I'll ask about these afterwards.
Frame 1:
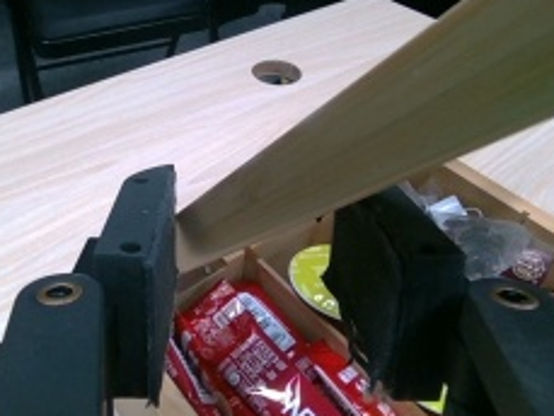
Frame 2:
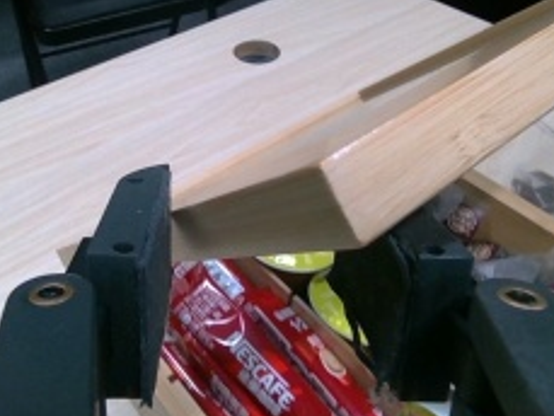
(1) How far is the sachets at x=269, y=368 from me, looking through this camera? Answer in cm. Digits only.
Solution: 22.4
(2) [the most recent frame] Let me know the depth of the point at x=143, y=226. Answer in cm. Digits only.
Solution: 8.4
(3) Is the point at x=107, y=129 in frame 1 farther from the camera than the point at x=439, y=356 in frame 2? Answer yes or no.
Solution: Yes
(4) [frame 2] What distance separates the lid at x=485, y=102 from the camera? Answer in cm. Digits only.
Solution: 8.5
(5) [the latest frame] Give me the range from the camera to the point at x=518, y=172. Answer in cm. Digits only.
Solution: 38.6
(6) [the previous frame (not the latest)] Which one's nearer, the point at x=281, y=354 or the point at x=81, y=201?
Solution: point at x=281, y=354
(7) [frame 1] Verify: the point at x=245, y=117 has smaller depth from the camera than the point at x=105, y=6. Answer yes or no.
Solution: Yes
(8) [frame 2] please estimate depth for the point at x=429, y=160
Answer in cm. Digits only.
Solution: 8.0
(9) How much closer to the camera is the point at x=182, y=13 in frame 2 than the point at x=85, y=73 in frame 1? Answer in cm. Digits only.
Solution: 43.8
